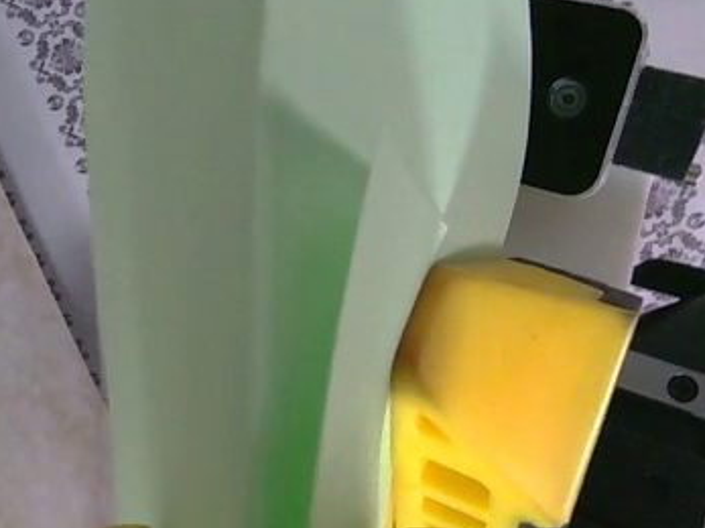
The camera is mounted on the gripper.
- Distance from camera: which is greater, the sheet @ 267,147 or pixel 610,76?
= pixel 610,76
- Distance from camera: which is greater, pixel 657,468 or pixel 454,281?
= pixel 657,468
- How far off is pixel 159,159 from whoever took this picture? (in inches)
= 3.0
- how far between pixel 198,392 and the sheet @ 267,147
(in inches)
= 1.0
